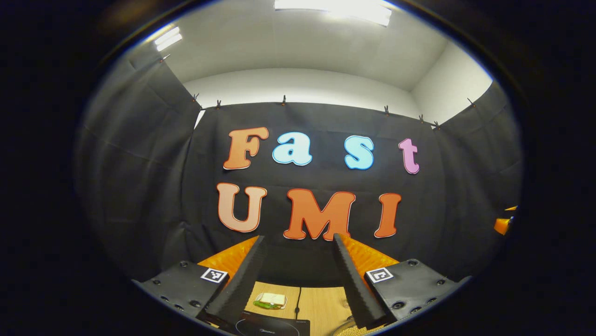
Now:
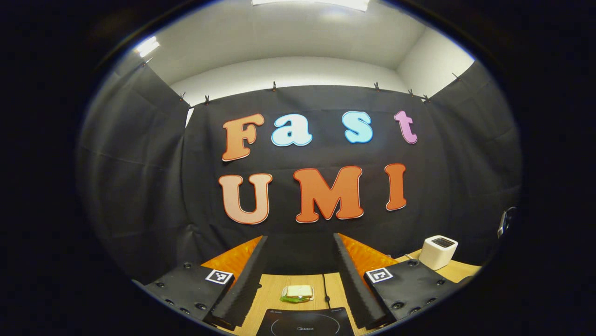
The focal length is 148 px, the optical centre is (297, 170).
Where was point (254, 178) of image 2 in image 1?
[250, 190]
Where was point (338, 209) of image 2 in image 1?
[326, 231]
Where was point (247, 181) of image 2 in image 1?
[243, 192]
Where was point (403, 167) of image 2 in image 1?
[399, 197]
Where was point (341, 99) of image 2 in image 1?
[347, 121]
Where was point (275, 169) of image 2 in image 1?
[271, 184]
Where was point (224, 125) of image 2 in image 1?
[230, 133]
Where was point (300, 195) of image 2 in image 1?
[290, 213]
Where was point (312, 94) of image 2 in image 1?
[320, 113]
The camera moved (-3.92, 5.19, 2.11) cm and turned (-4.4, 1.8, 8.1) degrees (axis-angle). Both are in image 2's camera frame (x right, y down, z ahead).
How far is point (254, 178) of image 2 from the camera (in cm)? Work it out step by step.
In image 1: (250, 190)
Lens distortion: small
With the camera's turn undone = (250, 190) rotated by (4.4, -1.8, -8.1) degrees = (248, 185)
Disparity in y = 185 - 178 = 7 px, too small to triangulate
Estimated depth ≈ 72.1 cm
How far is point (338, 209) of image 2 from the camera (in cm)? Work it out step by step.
In image 1: (326, 231)
Lens distortion: too large to triangulate
Estimated depth ≈ 66.6 cm
